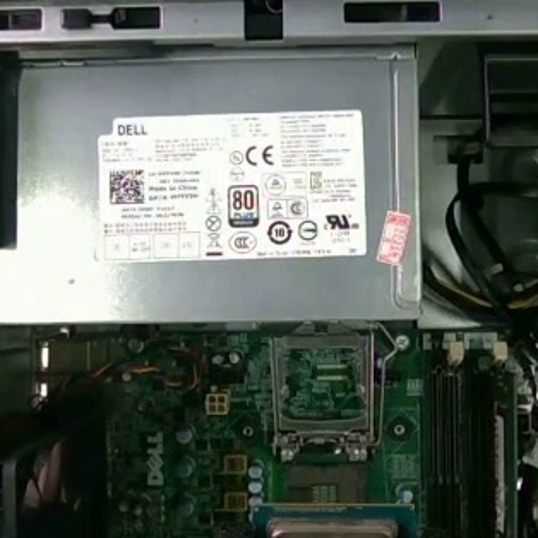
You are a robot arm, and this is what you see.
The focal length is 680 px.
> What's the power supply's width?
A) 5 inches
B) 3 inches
B
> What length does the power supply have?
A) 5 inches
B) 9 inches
A
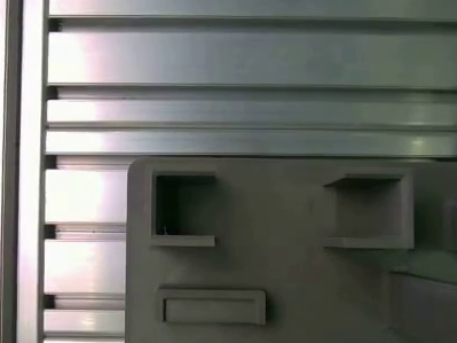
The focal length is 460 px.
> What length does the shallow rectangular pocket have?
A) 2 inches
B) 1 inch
A
